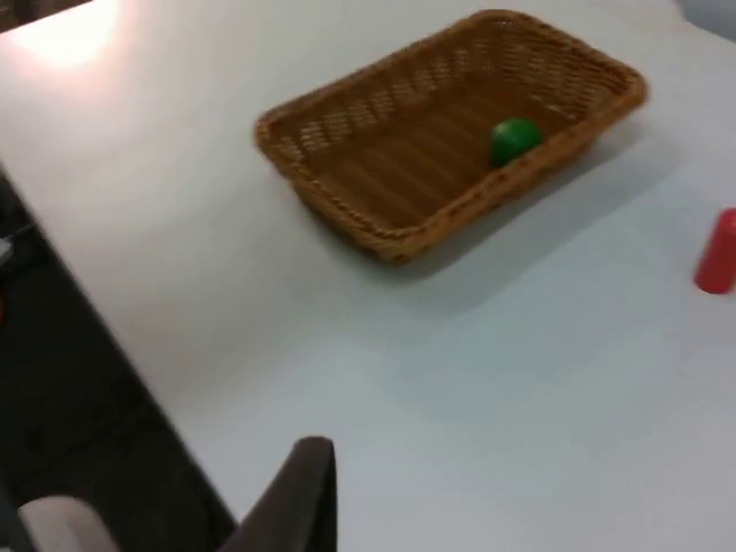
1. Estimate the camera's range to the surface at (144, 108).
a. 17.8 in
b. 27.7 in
b.
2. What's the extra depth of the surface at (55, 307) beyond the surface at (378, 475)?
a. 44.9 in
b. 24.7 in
a.
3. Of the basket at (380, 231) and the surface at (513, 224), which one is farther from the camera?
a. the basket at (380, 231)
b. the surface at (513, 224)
b.
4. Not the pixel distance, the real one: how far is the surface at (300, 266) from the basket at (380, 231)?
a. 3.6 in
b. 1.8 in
a.
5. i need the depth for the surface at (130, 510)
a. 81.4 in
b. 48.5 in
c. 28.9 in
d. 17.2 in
b.
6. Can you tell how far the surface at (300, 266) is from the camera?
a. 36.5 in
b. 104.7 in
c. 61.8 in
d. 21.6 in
d.
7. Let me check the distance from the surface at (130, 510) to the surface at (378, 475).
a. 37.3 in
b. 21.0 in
a.
